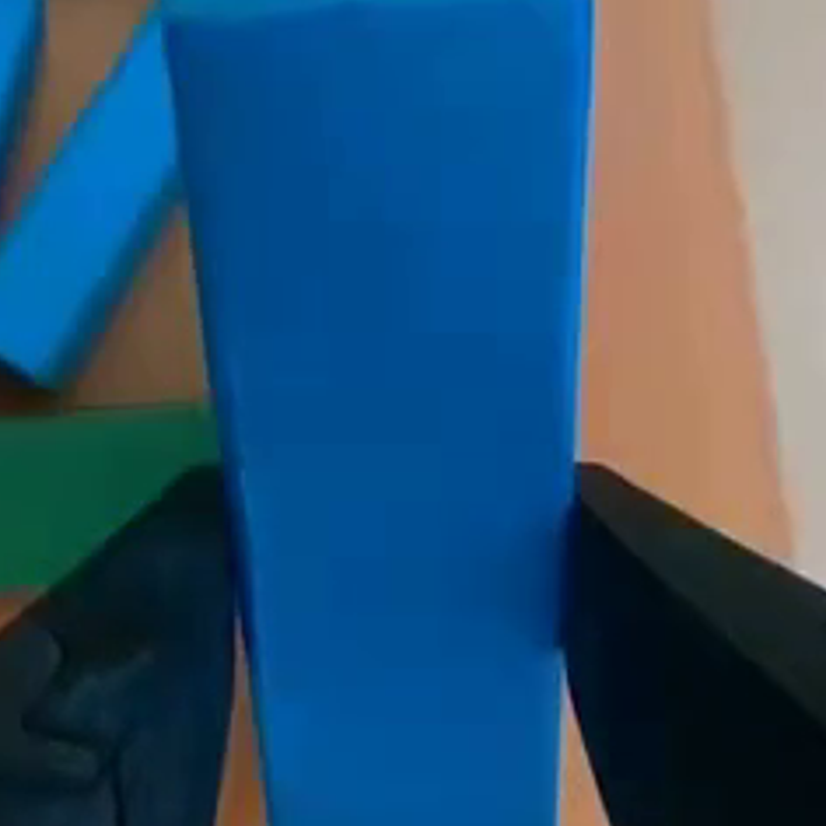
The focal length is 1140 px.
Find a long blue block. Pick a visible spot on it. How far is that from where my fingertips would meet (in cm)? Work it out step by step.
Where the fingertips would meet: at (377, 531), depth ≈ 10.9 cm
Long blue block: at (379, 82), depth ≈ 7.7 cm
Ahead = object depth - fingertip depth = 7.7 - 10.9 = -3.2 cm
Right of the fingertips ≈ -0.3 cm
Down from the fingertips ≈ -3.6 cm
Straight-line distance = √(ahead² + right² + down²) = √((-3.2)² + (-0.3)² + (-3.6)²) = 4.8 cm
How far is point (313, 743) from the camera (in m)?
0.103
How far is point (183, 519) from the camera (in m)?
0.092
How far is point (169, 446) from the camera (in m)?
0.158
